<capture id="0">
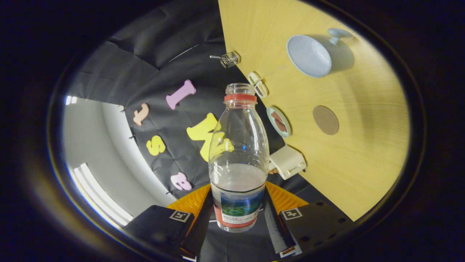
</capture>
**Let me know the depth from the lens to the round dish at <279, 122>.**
approx. 576 millimetres

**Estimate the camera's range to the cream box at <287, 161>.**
approx. 541 millimetres

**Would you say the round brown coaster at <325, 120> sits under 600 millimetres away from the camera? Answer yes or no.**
yes

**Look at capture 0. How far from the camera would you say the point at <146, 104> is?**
approx. 963 millimetres

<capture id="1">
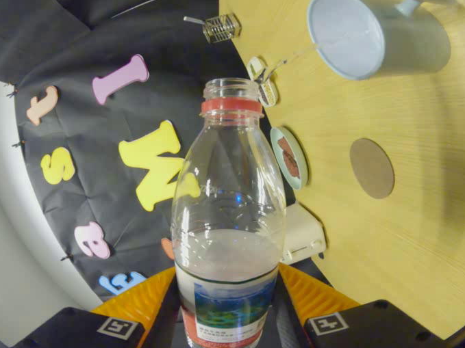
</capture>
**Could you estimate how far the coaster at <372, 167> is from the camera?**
approx. 276 millimetres

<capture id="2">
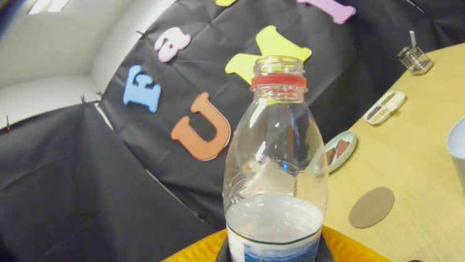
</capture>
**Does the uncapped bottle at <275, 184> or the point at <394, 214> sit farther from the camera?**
the point at <394, 214>

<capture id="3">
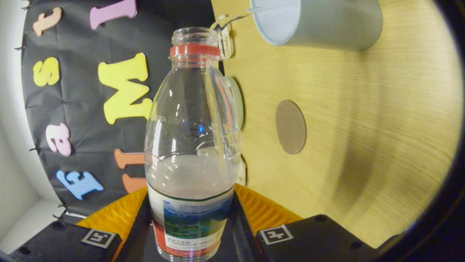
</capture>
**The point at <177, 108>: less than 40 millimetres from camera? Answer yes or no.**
no

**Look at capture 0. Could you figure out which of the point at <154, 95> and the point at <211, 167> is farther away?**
the point at <154, 95>

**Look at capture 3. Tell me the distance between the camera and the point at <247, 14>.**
approx. 369 millimetres

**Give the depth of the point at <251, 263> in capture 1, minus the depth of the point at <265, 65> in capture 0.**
-290 millimetres

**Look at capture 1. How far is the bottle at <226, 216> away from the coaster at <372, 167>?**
approx. 274 millimetres

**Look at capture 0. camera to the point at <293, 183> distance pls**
approx. 871 millimetres

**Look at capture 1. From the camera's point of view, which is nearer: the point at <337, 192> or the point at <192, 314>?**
the point at <192, 314>

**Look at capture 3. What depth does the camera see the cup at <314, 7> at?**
approx. 78 millimetres

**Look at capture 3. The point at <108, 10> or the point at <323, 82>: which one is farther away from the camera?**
the point at <108, 10>

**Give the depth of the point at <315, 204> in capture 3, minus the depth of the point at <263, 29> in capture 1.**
-174 millimetres

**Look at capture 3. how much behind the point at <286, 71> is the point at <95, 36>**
approx. 389 millimetres

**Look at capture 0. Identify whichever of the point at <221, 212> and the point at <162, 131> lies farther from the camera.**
the point at <162, 131>

